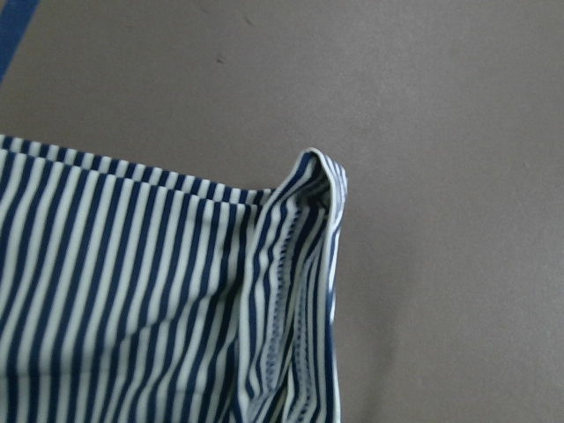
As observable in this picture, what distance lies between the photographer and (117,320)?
14.0 cm

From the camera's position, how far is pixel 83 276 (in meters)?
0.141

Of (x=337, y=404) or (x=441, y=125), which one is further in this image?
(x=441, y=125)

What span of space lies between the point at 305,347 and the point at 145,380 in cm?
5.8

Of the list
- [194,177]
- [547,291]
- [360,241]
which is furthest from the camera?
[547,291]

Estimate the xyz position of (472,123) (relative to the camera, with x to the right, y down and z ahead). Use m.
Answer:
(0.090, -0.041, 0.193)

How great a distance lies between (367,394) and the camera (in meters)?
0.174

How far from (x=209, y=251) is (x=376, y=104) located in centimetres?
9.8

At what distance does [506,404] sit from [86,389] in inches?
7.18

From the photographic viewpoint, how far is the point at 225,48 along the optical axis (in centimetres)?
16.7

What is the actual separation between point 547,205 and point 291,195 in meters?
0.141

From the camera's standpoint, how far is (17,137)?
145mm

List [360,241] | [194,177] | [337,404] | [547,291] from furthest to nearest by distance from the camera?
[547,291] > [360,241] > [194,177] > [337,404]

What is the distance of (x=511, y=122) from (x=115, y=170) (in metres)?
0.182

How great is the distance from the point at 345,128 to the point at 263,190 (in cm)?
4.8

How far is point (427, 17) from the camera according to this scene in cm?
19.0

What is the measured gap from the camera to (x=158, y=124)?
159 mm

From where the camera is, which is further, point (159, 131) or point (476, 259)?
point (476, 259)

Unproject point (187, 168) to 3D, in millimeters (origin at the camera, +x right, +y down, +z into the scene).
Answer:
(-38, -16, 161)

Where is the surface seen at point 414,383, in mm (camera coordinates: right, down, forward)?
(58, 77, 180)

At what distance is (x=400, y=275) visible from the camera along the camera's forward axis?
180mm

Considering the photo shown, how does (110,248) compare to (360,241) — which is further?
(360,241)

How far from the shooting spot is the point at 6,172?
0.141 m
